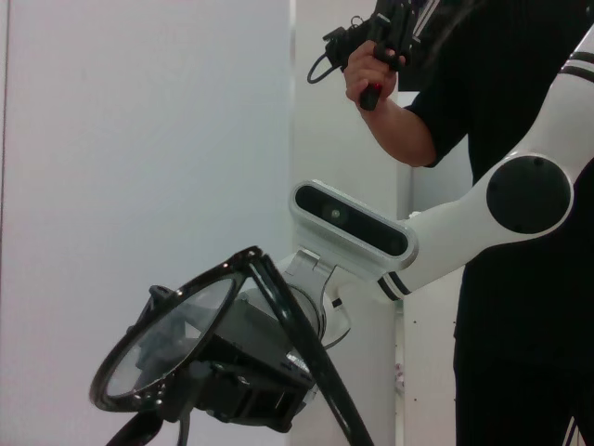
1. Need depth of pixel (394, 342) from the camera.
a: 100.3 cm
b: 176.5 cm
b
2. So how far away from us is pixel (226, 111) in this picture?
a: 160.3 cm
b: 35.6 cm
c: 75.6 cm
c
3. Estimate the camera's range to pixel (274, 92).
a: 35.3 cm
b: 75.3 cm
b
